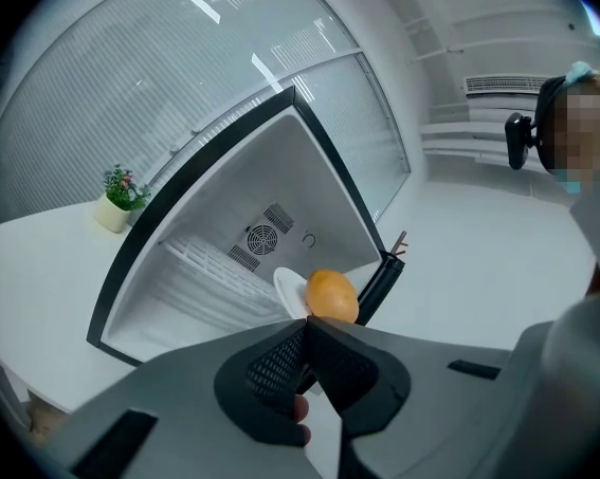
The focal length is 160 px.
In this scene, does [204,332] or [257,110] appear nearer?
[257,110]

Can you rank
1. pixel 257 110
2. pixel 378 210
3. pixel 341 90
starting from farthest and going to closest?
pixel 378 210 > pixel 341 90 > pixel 257 110

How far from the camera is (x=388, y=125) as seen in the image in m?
0.967

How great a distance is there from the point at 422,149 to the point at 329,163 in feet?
5.720

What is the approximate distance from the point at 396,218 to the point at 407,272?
0.484m

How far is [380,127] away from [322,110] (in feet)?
1.761

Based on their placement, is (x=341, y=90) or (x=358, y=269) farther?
(x=341, y=90)

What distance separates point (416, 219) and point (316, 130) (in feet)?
4.632

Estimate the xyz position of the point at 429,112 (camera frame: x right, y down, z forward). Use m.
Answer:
(1.383, -1.400, 1.134)

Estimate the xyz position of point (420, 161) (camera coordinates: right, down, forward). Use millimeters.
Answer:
(1183, -782, 1233)

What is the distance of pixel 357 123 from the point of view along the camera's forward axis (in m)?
0.824

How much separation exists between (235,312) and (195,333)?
0.150 meters

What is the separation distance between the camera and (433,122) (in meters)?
1.196

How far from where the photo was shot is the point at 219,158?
151 millimetres

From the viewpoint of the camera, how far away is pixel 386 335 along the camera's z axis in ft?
0.234

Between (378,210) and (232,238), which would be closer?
(232,238)

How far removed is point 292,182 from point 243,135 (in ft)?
0.630

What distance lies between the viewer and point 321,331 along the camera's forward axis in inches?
3.41

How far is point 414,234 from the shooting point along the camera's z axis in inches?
44.35

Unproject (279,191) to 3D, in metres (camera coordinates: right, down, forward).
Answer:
(-0.053, -0.123, 0.402)

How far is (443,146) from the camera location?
1028mm

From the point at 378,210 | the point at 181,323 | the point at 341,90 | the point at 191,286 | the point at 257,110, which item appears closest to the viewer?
the point at 257,110

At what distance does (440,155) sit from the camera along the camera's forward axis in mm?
1326
